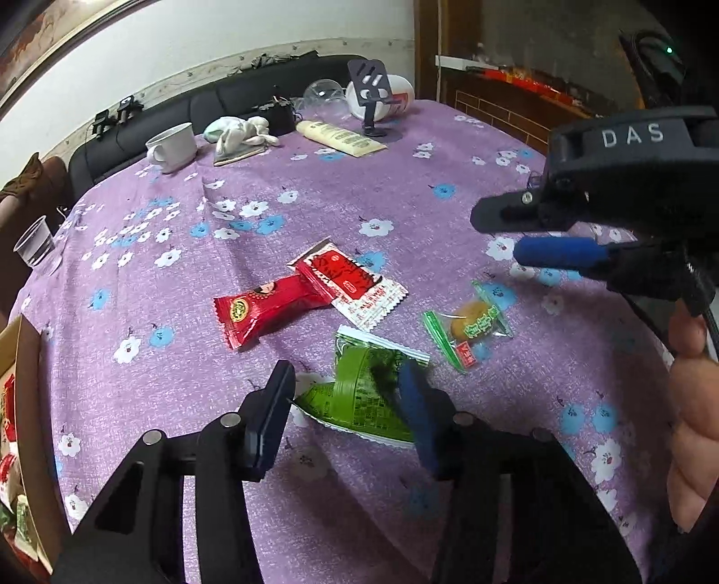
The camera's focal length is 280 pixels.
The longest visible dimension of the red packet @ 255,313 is 0.068 m.
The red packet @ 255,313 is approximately 0.026 m in width.
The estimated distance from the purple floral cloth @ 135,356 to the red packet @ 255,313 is 0.100 m.
